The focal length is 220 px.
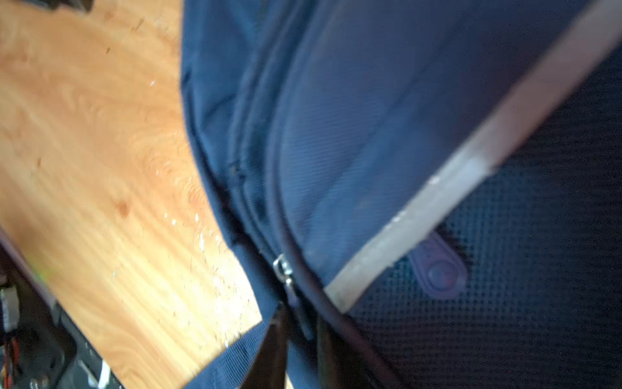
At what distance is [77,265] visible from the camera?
0.703 feet

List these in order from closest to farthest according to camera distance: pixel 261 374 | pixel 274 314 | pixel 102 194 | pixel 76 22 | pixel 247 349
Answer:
1. pixel 261 374
2. pixel 274 314
3. pixel 247 349
4. pixel 102 194
5. pixel 76 22

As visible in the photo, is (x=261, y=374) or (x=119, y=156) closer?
(x=261, y=374)

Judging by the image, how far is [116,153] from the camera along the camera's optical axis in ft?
0.683

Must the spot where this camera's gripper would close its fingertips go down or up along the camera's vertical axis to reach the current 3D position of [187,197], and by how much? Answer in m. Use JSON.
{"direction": "up", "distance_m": 0.043}

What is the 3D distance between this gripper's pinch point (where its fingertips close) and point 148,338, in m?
0.177

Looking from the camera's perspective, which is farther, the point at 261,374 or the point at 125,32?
the point at 125,32

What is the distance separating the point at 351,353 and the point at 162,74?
9.54 inches

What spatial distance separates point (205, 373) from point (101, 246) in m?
0.147

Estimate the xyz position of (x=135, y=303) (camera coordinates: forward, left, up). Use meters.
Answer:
(0.193, 0.150, -0.096)

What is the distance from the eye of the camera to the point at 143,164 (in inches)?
7.82

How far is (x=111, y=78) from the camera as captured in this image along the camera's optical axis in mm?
216

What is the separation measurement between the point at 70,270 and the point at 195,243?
0.496ft

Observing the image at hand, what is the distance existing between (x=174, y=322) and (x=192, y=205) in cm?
9.2

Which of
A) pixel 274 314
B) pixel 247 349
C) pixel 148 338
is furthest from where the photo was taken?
pixel 148 338

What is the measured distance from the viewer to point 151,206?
19.4 centimetres

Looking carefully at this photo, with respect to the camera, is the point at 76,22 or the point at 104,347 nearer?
the point at 104,347

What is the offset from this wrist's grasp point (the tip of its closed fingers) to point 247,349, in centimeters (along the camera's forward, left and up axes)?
(6.6, 4.1, -6.1)

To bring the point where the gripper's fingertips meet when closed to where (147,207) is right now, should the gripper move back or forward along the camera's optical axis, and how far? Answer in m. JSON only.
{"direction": "forward", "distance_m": 0.101}

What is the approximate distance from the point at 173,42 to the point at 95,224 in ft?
0.581

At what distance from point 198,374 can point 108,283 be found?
117 millimetres

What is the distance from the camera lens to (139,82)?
20.6 centimetres

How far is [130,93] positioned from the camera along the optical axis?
208 millimetres

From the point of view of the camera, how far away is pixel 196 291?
17.7cm

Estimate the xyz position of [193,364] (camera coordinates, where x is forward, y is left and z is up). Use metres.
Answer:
(0.174, 0.088, -0.132)

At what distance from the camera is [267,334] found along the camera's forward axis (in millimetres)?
73

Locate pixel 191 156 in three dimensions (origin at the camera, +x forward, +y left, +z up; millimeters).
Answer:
(184, 95, 25)
